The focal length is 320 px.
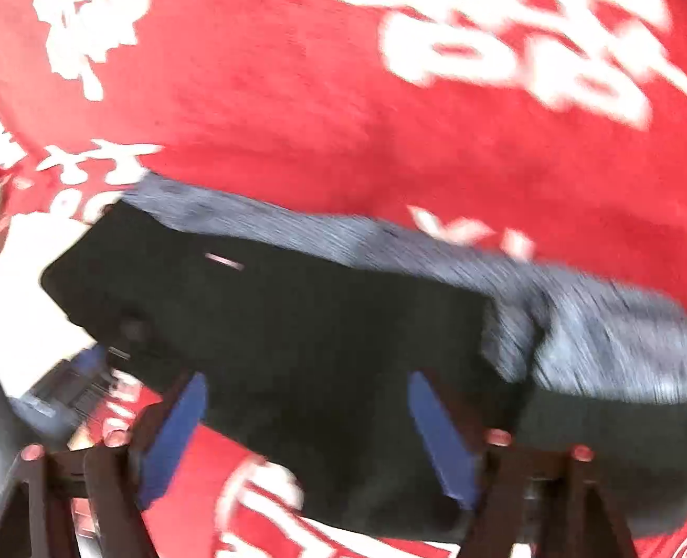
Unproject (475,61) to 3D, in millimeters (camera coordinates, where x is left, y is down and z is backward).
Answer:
(-67, -106, -121)

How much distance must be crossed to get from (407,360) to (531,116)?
0.160m

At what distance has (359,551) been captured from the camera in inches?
6.91

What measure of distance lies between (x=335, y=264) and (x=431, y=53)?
0.491ft

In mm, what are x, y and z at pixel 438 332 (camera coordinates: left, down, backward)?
(-60, 33, -194)

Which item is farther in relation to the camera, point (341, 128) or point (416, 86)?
point (341, 128)

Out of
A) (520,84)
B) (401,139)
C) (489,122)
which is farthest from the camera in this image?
(401,139)

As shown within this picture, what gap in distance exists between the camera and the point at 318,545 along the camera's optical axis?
18.5cm

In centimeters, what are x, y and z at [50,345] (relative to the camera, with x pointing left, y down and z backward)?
(42.0, 9.4, -31.4)

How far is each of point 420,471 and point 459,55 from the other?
0.220m

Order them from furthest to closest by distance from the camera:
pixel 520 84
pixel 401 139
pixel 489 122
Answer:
pixel 401 139
pixel 489 122
pixel 520 84

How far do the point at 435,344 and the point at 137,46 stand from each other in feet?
1.018

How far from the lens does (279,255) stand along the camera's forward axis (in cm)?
23.1

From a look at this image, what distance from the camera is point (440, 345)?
7.49 inches

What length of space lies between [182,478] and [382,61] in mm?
360

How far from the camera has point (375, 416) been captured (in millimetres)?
177

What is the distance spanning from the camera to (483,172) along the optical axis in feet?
0.642

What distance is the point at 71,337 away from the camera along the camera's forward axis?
29.8 cm

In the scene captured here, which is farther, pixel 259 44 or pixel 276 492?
pixel 276 492

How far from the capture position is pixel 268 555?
19.3 centimetres

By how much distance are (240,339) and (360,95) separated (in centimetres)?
17.4

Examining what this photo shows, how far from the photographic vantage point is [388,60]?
14.2 centimetres

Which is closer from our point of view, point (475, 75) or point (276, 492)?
point (475, 75)
